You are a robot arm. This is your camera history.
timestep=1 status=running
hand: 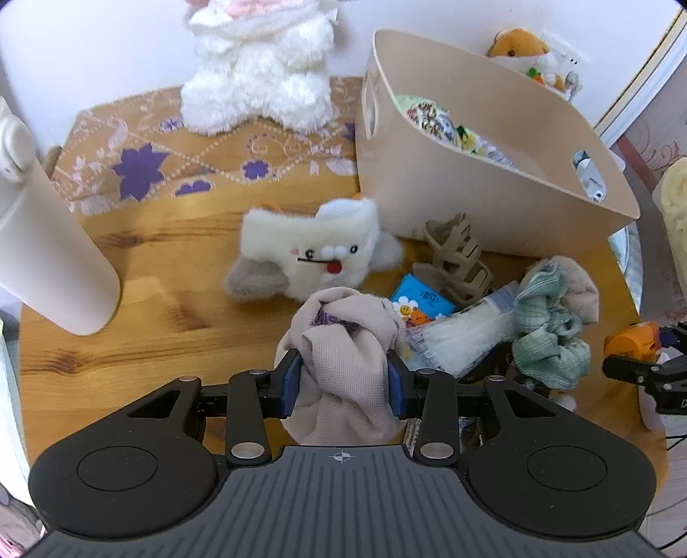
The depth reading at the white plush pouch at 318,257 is 21.7 cm.
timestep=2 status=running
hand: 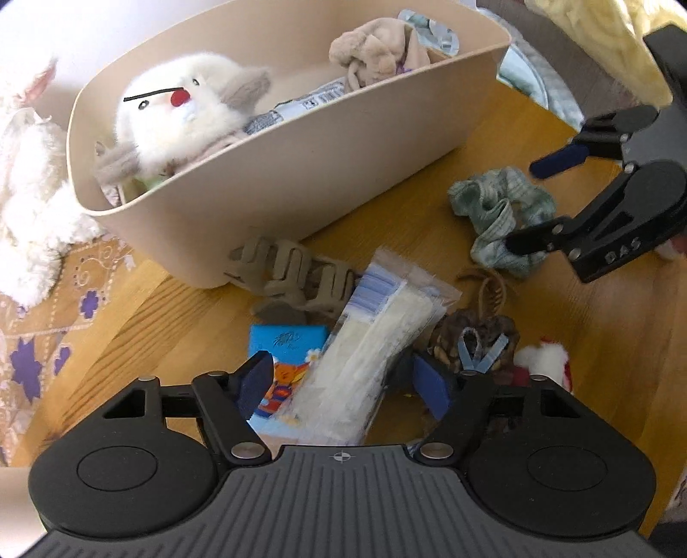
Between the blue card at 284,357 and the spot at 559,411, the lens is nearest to the spot at 559,411.
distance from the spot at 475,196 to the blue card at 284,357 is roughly 17.3 cm
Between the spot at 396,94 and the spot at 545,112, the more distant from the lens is the spot at 545,112.
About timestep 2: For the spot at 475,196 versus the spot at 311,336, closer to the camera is the spot at 311,336.
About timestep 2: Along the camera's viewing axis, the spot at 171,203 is 11.5 cm out.
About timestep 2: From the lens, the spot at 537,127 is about 28.3 cm away.
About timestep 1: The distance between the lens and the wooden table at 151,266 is 22.6 cm.
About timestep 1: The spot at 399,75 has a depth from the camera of 29.3 cm.
